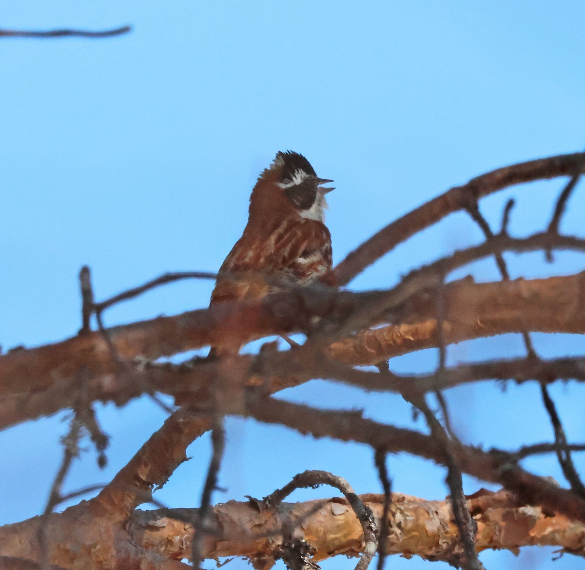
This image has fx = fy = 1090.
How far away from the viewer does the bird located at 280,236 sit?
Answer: about 48.1 centimetres
